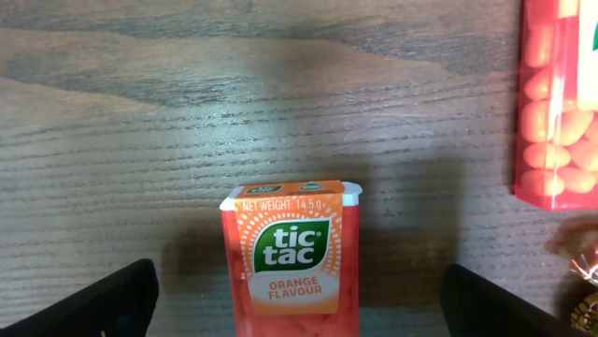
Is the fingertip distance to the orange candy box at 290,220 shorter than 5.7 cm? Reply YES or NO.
YES.
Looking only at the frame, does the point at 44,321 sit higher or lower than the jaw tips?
Lower.
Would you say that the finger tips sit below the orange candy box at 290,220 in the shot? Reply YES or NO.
YES.
